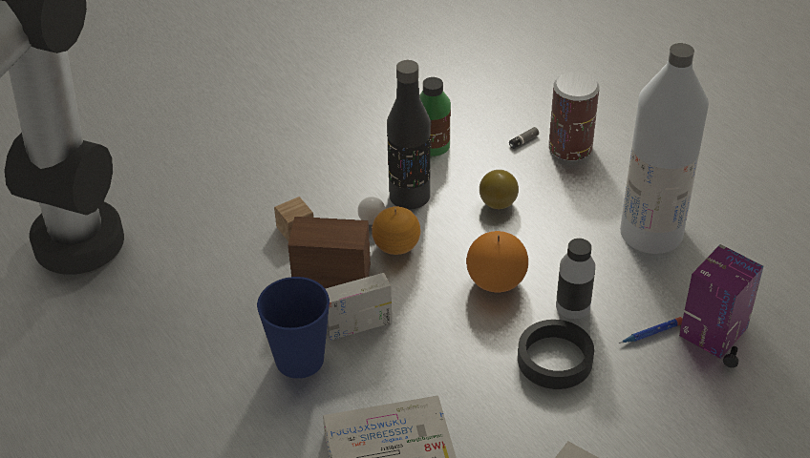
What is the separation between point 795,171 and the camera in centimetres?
185.1

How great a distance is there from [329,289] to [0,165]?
0.615m

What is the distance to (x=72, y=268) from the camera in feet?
5.602

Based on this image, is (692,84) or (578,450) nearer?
(578,450)

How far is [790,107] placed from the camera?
77.13 inches

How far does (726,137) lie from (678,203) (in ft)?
0.938

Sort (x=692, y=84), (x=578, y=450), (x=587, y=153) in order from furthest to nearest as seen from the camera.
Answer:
(x=587, y=153) → (x=692, y=84) → (x=578, y=450)

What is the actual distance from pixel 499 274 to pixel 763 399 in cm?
36.4

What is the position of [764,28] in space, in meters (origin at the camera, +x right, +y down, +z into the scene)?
(0.605, -0.338, 2.113)

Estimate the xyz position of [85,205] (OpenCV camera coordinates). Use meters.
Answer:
(-0.420, -0.031, 1.651)

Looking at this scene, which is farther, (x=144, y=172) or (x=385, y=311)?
(x=144, y=172)

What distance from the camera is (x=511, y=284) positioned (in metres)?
1.648

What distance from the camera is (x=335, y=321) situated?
5.263ft

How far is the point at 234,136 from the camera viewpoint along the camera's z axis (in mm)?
1928

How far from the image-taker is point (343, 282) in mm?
1675

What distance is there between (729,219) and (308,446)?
0.692 meters

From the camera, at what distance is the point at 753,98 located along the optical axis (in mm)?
1976
